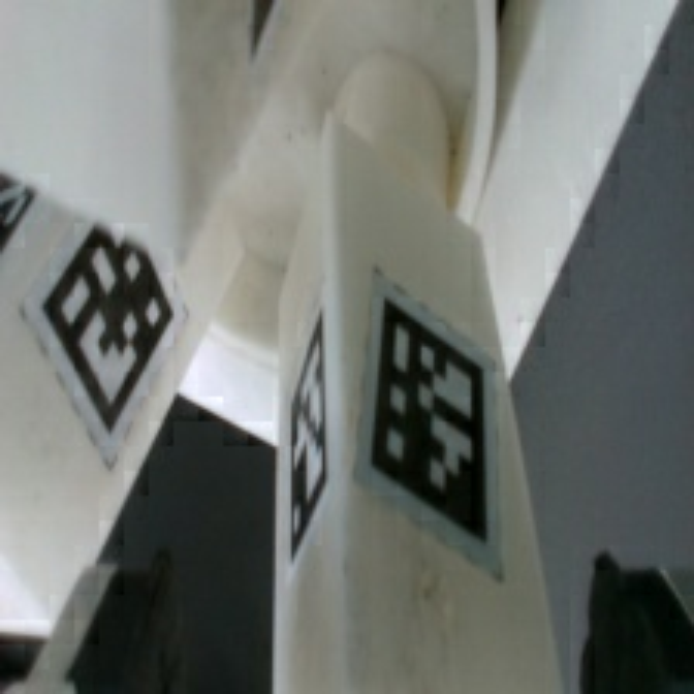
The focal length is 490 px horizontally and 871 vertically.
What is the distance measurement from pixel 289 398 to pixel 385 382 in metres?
0.021

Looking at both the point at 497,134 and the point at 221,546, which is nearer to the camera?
the point at 497,134

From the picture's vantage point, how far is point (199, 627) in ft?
0.984

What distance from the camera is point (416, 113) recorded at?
11.6 centimetres

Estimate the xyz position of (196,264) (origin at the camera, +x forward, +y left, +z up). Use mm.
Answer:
(115, 36, 10)

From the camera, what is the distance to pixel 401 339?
8.3 cm

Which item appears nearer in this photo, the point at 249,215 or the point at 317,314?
the point at 317,314

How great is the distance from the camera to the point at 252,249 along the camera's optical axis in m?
0.154

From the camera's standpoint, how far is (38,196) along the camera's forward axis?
85 millimetres

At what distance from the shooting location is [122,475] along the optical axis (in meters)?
0.101

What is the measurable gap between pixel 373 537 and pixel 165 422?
0.173m

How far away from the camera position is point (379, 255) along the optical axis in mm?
88

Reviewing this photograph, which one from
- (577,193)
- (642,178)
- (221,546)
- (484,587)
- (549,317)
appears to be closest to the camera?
(484,587)

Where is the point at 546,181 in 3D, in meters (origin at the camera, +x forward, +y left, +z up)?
(0.103, -0.041, 0.019)

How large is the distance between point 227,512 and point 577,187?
187 mm

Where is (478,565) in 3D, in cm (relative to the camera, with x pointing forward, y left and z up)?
(7.4, -1.9, -1.9)

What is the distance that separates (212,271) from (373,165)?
4.6 centimetres

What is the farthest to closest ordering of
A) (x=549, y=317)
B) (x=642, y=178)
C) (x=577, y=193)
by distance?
(x=549, y=317) > (x=642, y=178) > (x=577, y=193)

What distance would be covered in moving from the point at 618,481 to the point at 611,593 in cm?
11.6

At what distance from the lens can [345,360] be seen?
0.077m

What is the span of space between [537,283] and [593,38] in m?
0.034

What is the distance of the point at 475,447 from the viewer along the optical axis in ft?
0.268

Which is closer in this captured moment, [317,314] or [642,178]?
[317,314]
